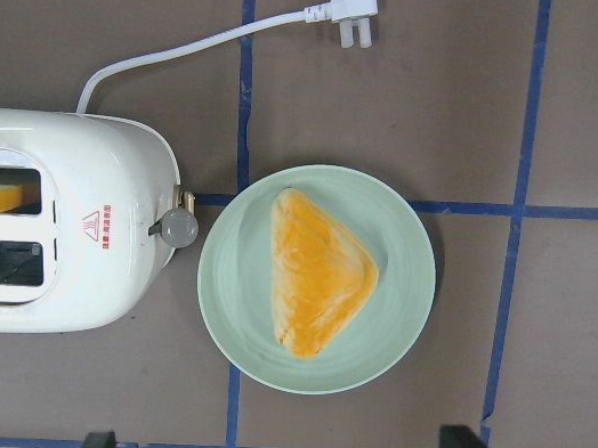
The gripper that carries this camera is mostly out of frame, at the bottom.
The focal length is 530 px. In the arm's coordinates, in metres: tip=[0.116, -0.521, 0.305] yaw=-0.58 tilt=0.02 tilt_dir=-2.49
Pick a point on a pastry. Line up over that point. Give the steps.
Pastry: pixel (323, 274)
Spot straight below the gripper: (252, 269)
Error right in the image ≈ 0.054 m
Error up in the image ≈ 0.002 m
Image right, in the arm's axes = (cos(yaw), sin(yaw)) = (cos(-0.58), sin(-0.58)) = (0.836, -0.548)
Image up, in the arm's axes = (-sin(yaw), cos(yaw)) = (0.548, 0.836)
Move = error right × image right + error up × image up = 0.054 × (0.836, -0.548) + 0.002 × (0.548, 0.836) = (0.046, -0.028) m
Target = tip + move = (0.116, -0.521) + (0.046, -0.028) = (0.162, -0.549) m
Distance to move = √(0.046² + (-0.028)²) = 0.054 m
Lined up before the move (within 0.02 m)? 0.054 ≥ 0.02, so no
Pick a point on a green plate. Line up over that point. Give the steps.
Green plate: pixel (233, 318)
Spot straight below the gripper: (252, 269)
Error right in the image ≈ -0.018 m
Error up in the image ≈ -0.043 m
Image right, in the arm's axes = (cos(yaw), sin(yaw)) = (cos(-0.58), sin(-0.58)) = (0.836, -0.548)
Image up, in the arm's axes = (-sin(yaw), cos(yaw)) = (0.548, 0.836)
Move = error right × image right + error up × image up = -0.018 × (0.836, -0.548) + (-0.043) × (0.548, 0.836) = (-0.039, -0.026) m
Target = tip + move = (0.116, -0.521) + (-0.039, -0.026) = (0.077, -0.547) m
Distance to move = √((-0.039)² + (-0.026)²) = 0.047 m
Lined up before the move (within 0.02 m)? 0.047 ≥ 0.02, so no
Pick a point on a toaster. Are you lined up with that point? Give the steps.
Toaster: pixel (17, 219)
Spot straight below the gripper: (252, 269)
Error right in the image ≈ -0.135 m
Error up in the image ≈ 0.058 m
Image right, in the arm's axes = (cos(yaw), sin(yaw)) = (cos(-0.58), sin(-0.58)) = (0.836, -0.548)
Image up, in the arm's axes = (-sin(yaw), cos(yaw)) = (0.548, 0.836)
Move = error right × image right + error up × image up = -0.135 × (0.836, -0.548) + 0.058 × (0.548, 0.836) = (-0.081, 0.122) m
Target = tip + move = (0.116, -0.521) + (-0.081, 0.122) = (0.035, -0.399) m
Distance to move = √((-0.081)² + 0.122²) = 0.146 m
Lined up (within 0.02 m)? 0.146 ≥ 0.02, so no
